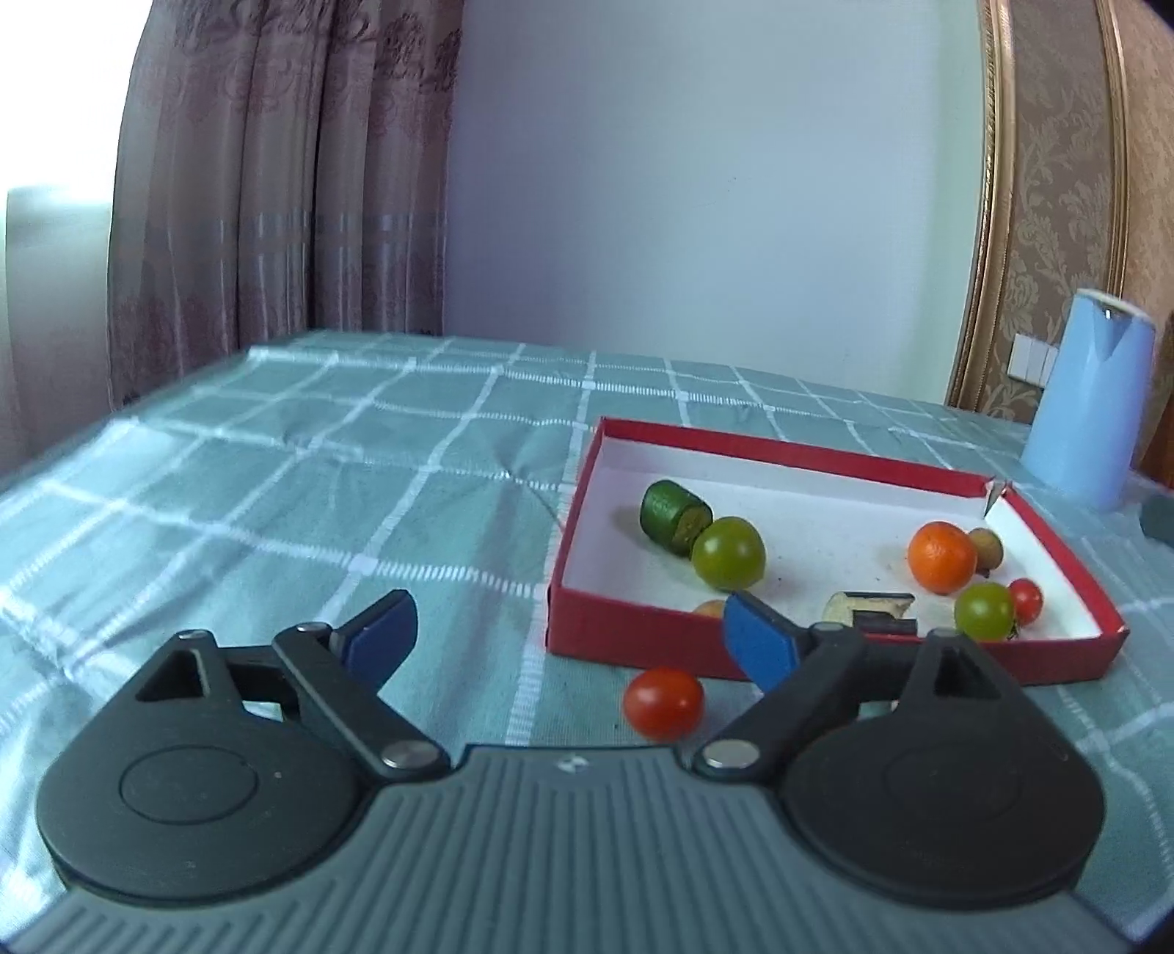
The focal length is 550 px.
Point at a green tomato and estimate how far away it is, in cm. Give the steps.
Position in the image: (727, 555)
Edge pixels: (704, 580), (756, 532)
Size in the image = sqrt((756 - 704)**2 + (580 - 532)**2) = 71 px
True size ~ 3.3 cm
Distance from the camera = focal length * true size / size in the image = 550 * 3.3 / 71 = 25.6 cm
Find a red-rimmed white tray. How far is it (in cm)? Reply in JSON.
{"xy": [837, 518], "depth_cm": 32.7}
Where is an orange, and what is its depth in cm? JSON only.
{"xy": [943, 558], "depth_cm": 24.9}
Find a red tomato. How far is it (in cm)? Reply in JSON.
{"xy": [662, 700], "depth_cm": 16.8}
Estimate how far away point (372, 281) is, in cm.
115.3
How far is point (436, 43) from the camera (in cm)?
103.0
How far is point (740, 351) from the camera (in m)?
1.169
